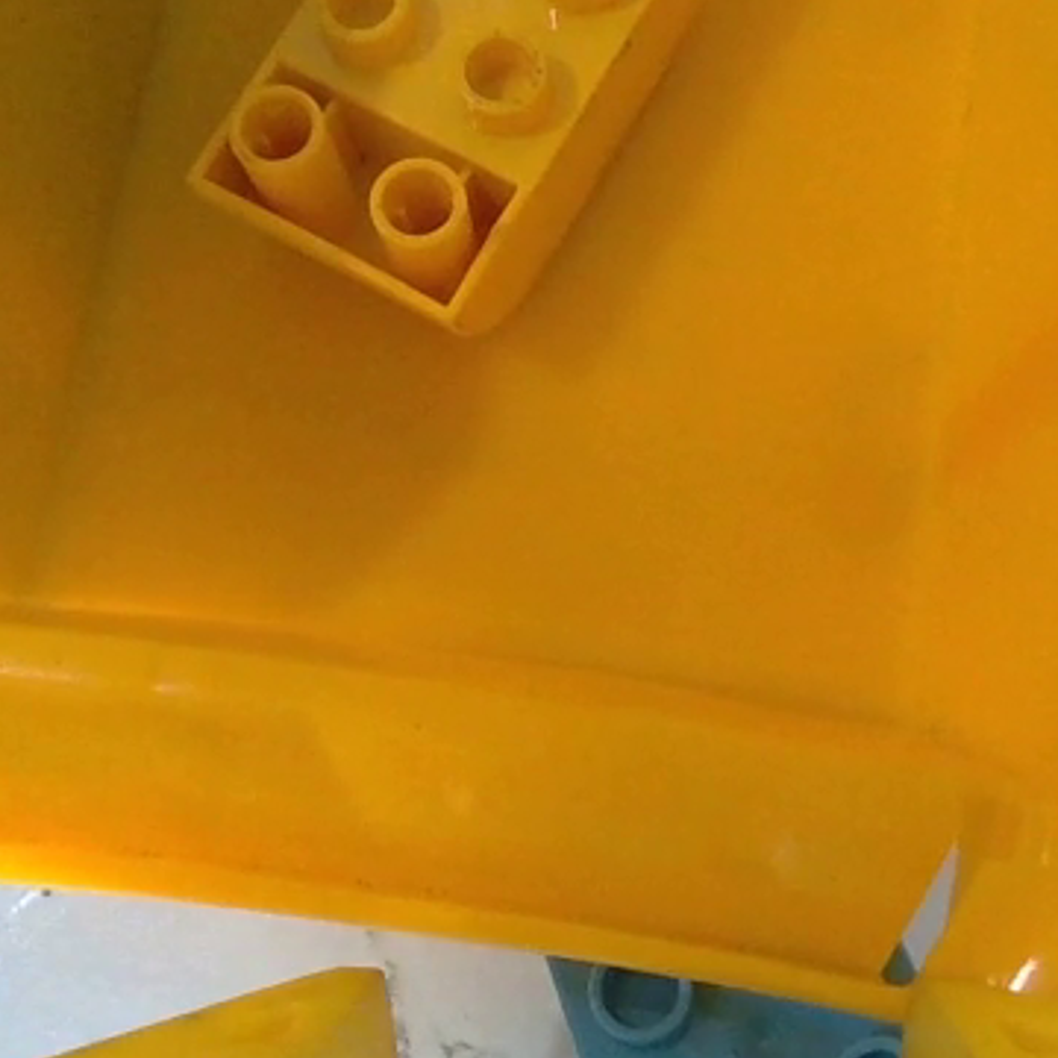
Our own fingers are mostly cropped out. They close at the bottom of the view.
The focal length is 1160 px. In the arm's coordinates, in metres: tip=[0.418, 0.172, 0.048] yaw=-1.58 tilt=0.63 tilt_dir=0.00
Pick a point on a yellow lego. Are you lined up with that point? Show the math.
Yellow lego: at (424, 130)
Going straight down, the gripper lands at: (651, 1007)
Error right in the picture: about -0.024 m
Error up in the picture: about 0.087 m
Picture right, in the arm's axes = (cos(yaw), sin(yaw)) = (cos(-1.58), sin(-1.58)) = (-0.009, -1.000)
Picture up, in the arm's axes = (-sin(yaw), cos(yaw)) = (1.000, -0.009)
Move = error right * picture right + error up * picture up = -0.024 * (-0.009, -1.000) + 0.087 * (1.000, -0.009) = (0.087, 0.023) m
New position = tip + move = (0.418, 0.172) + (0.087, 0.023) = (0.505, 0.195) m
Length of the move = sqrt(0.087^2 + 0.023^2) = 0.090 m
Lined up (within 0.02 m)? 0.090 >= 0.02, so no
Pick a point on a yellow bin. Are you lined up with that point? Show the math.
Yellow bin: at (792, 674)
Going straight down, the gripper lands at: (651, 1007)
Error right in the picture: about 0.016 m
Error up in the picture: about 0.033 m
Picture right, in the arm's axes = (cos(yaw), sin(yaw)) = (cos(-1.58), sin(-1.58)) = (-0.009, -1.000)
Picture up, in the arm's axes = (-sin(yaw), cos(yaw)) = (1.000, -0.009)
Move = error right * picture right + error up * picture up = 0.016 * (-0.009, -1.000) + 0.033 * (1.000, -0.009) = (0.033, -0.016) m
New position = tip + move = (0.418, 0.172) + (0.033, -0.016) = (0.451, 0.156) m
Length of the move = sqrt(0.033^2 + (-0.016)^2) = 0.037 m
Lined up (within 0.02 m)? 0.037 >= 0.02, so no
